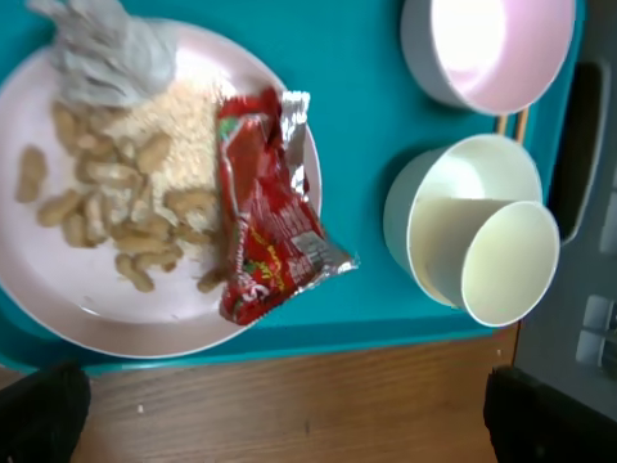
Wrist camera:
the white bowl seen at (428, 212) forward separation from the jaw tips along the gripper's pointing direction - 180 mm
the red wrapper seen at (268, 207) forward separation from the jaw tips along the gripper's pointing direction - 149 mm
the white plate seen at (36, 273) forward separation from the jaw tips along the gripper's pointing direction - 121 mm
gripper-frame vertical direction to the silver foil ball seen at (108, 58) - up
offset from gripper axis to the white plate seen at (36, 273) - 136 mm to the left, 47 mm down
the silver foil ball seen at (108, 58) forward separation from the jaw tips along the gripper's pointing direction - 131 mm
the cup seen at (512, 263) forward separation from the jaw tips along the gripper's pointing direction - 158 mm
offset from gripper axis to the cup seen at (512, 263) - 142 mm to the right, 61 mm down
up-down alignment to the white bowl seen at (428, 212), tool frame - 36 mm down
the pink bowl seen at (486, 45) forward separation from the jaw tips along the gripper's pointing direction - 263 mm
